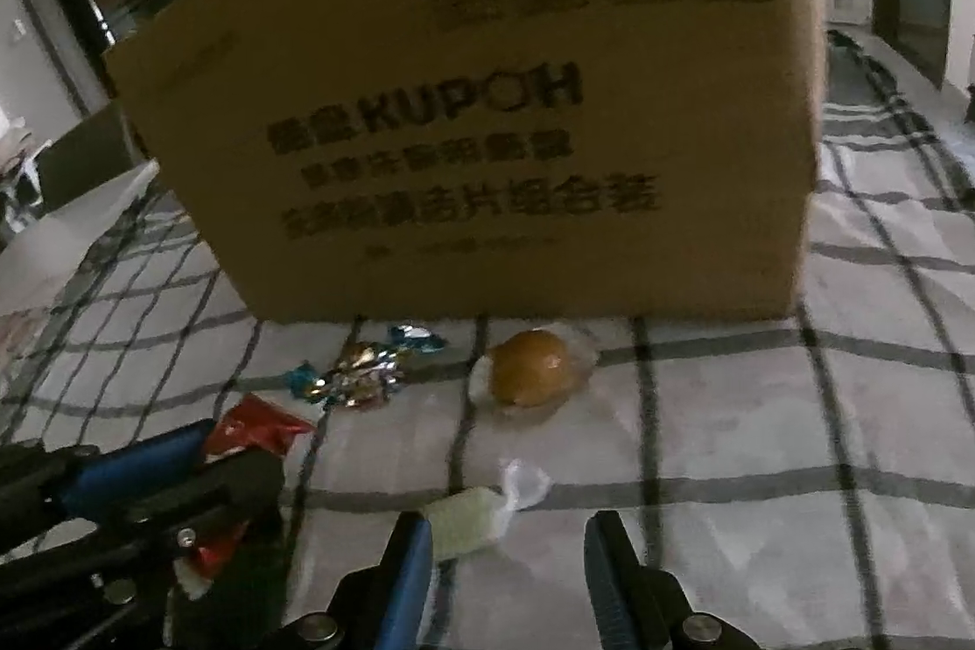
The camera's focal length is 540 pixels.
For the round brown pastry at 531,367, the width is 26 mm.
Between the round brown pastry at 531,367 and the tall cardboard box at 526,83, the one that lies farther from the camera is the round brown pastry.
